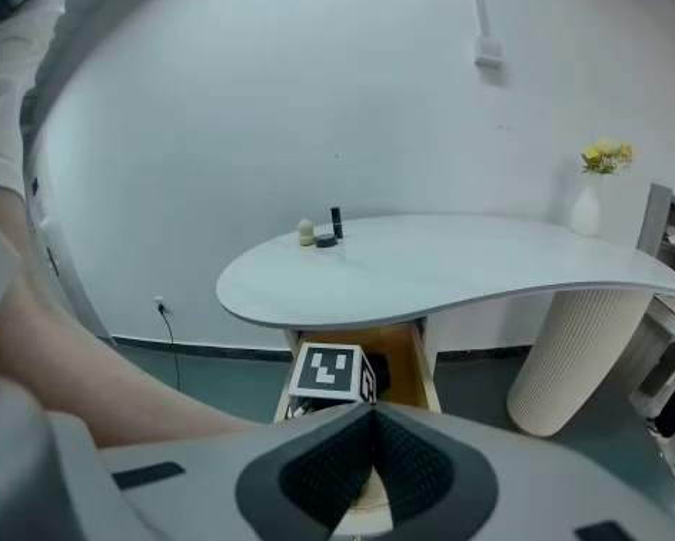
(1) How far does pixel (333, 138) lie from the point of view of this shot? Tell me briefly.
Solution: 69.8 cm, roughly.
(2) Distance of pixel (271, 122) from the lens? Tell me briefly.
Solution: Somewhere near 71.0 cm.
(3) Which would the camera see as farther away: pixel (371, 254) or pixel (331, 239)? Tell me briefly.
Solution: Pixel (331, 239), I'd say.
(4) Check whether the distance from the camera to pixel (416, 138) is below 87 cm. Reply YES or NO.
Solution: YES
(5) I'd like to know the distance between pixel (331, 239) and pixel (285, 161). Tell me briefly.
Solution: About 47.3 cm, straight-line.
(6) how far between pixel (416, 138) and pixel (333, 138)
Tell me briefly.
Solution: Somewhere around 27.7 cm.
(7) What's the camera's distance to pixel (285, 161)? Tell me briefly.
Solution: Estimated at 75.9 cm.
